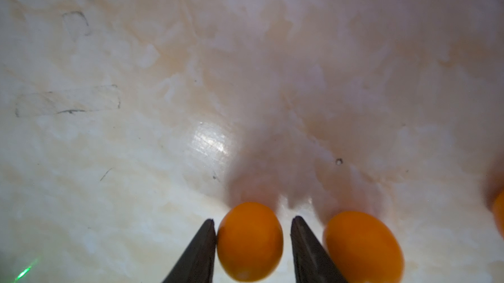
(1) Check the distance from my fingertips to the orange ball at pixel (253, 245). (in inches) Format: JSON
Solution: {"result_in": 0.6}
